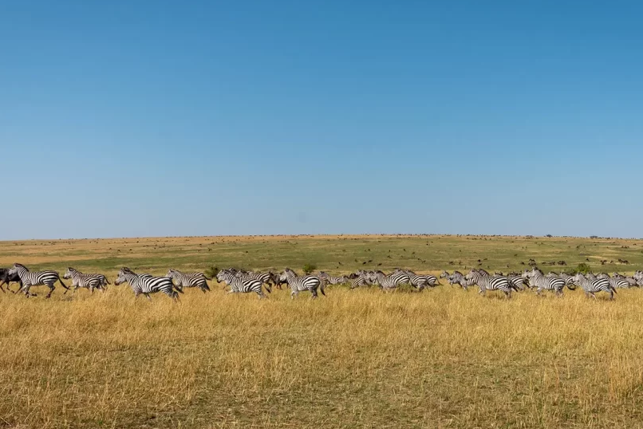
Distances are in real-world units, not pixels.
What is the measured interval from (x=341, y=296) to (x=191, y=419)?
14.9m

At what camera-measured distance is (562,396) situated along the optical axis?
28.4 ft

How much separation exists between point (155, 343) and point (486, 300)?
14.3m

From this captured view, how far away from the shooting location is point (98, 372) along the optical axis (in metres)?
10.2

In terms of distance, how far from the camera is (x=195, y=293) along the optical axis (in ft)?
78.2

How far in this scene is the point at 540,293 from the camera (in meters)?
26.2

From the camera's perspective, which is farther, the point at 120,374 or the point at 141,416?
the point at 120,374

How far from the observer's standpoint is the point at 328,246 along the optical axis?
2892 inches

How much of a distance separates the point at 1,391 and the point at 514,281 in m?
23.0

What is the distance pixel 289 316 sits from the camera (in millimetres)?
16539

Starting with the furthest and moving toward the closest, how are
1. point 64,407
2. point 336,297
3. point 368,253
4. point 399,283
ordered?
1. point 368,253
2. point 399,283
3. point 336,297
4. point 64,407

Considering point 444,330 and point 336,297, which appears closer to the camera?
point 444,330

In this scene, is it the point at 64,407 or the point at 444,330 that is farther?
the point at 444,330

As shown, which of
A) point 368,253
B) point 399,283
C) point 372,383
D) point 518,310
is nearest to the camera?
point 372,383

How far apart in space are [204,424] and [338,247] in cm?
6448

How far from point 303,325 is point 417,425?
8.26 meters

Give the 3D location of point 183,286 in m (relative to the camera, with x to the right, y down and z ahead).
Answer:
(-7.06, 3.70, 25.82)

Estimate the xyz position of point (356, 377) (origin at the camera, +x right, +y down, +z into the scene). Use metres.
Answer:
(0.68, 3.18, 9.85)

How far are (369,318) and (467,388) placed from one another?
6.98 m

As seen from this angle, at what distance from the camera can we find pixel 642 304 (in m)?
20.7

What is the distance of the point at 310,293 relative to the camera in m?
24.3

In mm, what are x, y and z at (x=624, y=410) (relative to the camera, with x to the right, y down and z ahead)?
(4747, 3074, 7899)

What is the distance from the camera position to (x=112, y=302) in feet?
63.2
